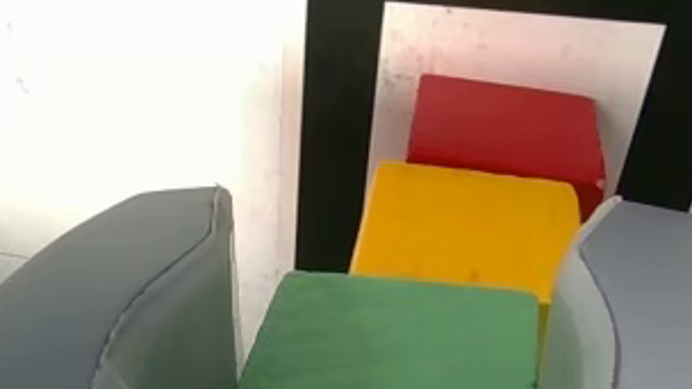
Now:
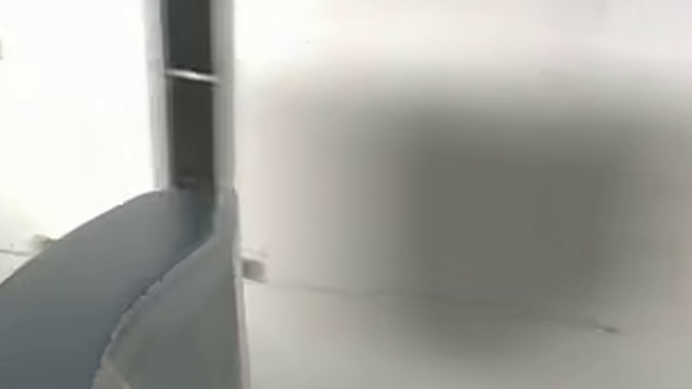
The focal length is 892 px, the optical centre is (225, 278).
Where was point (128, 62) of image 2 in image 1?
out of view
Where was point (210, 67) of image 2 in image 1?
out of view
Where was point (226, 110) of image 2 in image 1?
out of view
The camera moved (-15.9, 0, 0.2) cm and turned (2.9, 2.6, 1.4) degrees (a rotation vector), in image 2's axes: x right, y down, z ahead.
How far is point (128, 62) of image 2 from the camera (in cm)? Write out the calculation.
Same point in image 1: out of view, so can't triangulate
Estimated depth ≈ 25.3 cm
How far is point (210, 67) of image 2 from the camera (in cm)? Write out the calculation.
Same point in image 1: out of view, so can't triangulate
Estimated depth ≈ 25.0 cm
